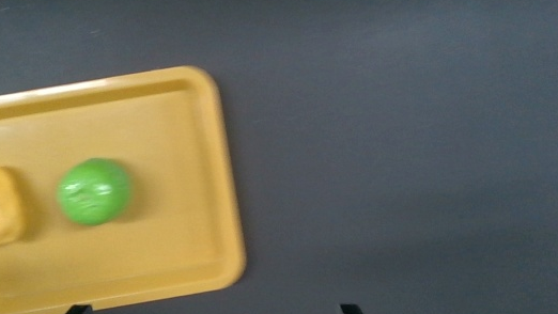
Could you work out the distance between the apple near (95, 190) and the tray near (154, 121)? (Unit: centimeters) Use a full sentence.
Measured in 3D, the distance from the apple near (95, 190) to the tray near (154, 121) is 11.0cm.

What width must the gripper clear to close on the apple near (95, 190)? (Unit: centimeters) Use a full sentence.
The physical width of the apple near (95, 190) comes out to 7.7cm.

